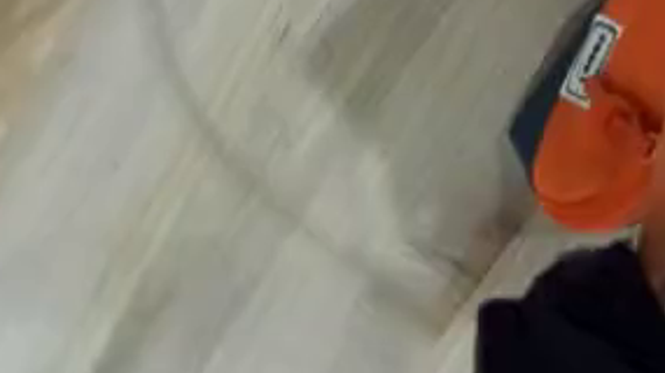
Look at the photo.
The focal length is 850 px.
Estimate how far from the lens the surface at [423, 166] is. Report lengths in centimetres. 40.9 centimetres.
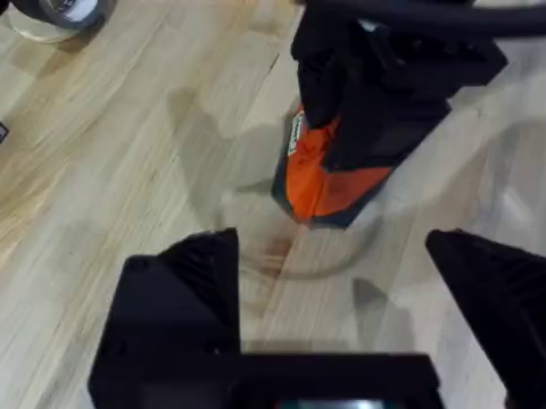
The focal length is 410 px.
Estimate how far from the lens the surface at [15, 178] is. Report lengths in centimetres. 38.0 centimetres.
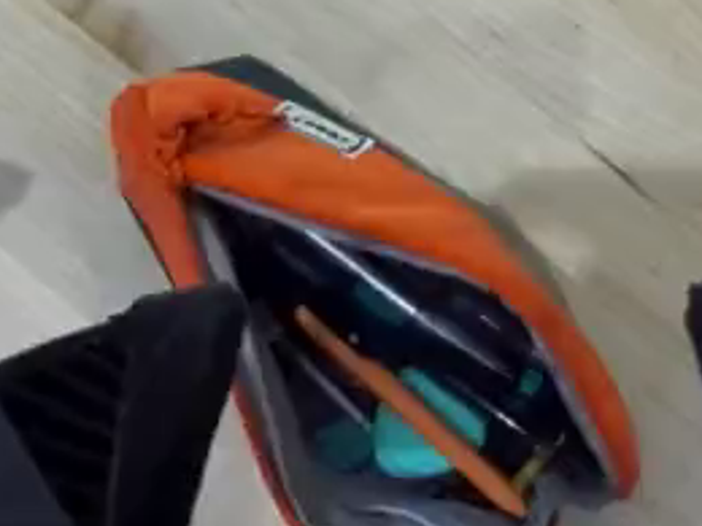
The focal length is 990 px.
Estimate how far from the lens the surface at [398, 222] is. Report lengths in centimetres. 30.3 centimetres.
